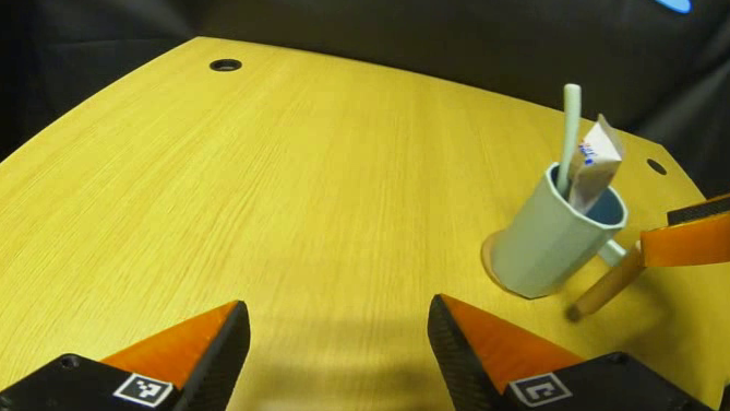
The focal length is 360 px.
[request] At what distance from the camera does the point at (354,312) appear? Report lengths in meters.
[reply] 0.238 m
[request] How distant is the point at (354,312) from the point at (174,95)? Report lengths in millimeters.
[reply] 397 mm
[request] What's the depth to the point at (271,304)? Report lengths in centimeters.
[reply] 22.8 cm
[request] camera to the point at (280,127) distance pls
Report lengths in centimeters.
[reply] 39.6 cm
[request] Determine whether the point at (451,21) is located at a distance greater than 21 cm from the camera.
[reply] Yes
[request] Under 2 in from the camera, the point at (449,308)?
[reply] No
